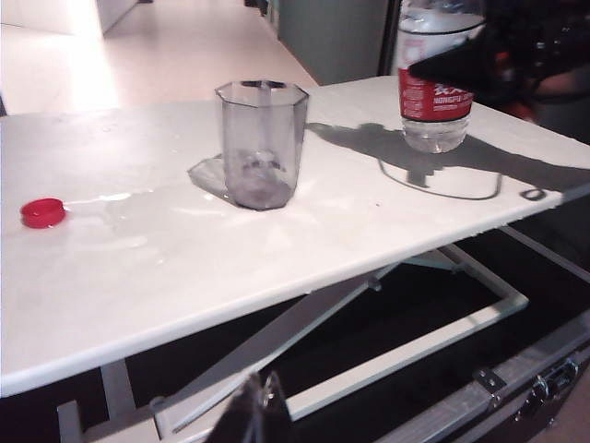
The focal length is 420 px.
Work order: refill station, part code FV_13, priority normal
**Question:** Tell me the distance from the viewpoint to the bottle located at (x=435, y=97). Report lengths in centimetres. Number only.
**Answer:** 42.6

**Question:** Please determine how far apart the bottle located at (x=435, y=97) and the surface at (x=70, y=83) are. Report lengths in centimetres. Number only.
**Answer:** 343.4

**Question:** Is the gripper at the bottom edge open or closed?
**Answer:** It looks nearly closed.

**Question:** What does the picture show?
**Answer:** A clear faceted cup, a red cap and a water bottle with a red label are on a wet white table, with a dark robotic arm at the bottle.

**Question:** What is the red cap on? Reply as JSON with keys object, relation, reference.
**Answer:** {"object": "red cap", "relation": "on", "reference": "white table"}

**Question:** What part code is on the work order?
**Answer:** The part code is FV_13.

